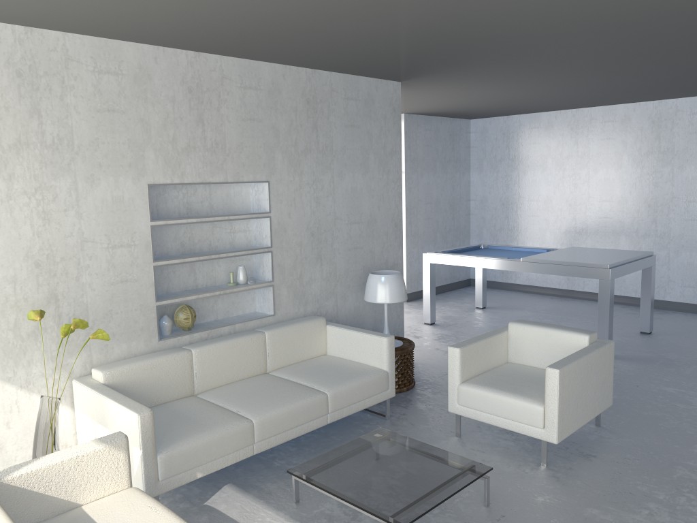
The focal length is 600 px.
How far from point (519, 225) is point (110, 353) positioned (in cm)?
639

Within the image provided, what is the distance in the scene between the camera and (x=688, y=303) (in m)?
7.15

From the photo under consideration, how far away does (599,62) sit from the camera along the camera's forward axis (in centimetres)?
458

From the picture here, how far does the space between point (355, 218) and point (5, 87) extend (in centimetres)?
269

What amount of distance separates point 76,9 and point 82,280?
4.76 feet

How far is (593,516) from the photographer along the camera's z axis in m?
2.96

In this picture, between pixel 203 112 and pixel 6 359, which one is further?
pixel 203 112

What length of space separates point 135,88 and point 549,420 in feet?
10.1

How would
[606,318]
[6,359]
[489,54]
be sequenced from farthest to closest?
[606,318], [489,54], [6,359]

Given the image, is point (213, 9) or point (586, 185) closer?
point (213, 9)

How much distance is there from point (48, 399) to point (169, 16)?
1975 mm

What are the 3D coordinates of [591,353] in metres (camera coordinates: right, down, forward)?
(1.47, 0.56, 3.65)

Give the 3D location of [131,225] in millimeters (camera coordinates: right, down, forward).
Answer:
(-1303, -215, 3628)

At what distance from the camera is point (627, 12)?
3.17 metres

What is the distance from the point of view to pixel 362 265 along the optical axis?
510cm

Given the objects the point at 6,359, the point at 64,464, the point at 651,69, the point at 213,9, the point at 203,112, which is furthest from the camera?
the point at 651,69

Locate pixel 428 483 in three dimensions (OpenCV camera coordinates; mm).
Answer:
(391, 1083, 2949)

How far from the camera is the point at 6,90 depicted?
10.2 feet

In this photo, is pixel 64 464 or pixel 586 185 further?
pixel 586 185

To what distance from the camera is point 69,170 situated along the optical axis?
335 centimetres

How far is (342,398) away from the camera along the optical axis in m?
3.82

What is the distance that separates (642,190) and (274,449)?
5775 millimetres

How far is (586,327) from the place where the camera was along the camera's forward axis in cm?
661
